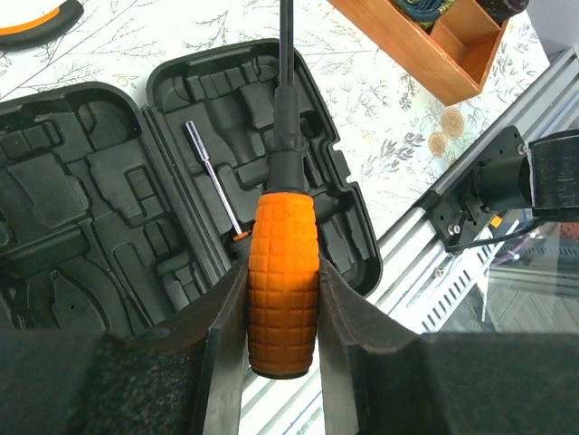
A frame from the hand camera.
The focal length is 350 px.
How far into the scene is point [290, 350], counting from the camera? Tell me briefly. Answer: About 0.115 metres.
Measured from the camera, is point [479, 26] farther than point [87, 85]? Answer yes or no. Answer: Yes.
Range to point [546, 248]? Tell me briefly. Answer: Estimated at 0.502 metres.
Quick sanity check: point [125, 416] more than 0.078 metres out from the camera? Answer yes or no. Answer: No.
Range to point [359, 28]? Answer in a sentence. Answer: Its depth is about 0.381 metres.
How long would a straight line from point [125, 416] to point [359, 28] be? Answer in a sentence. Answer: The distance is about 0.425 metres.
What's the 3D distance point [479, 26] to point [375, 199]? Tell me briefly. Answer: Around 0.249 metres.
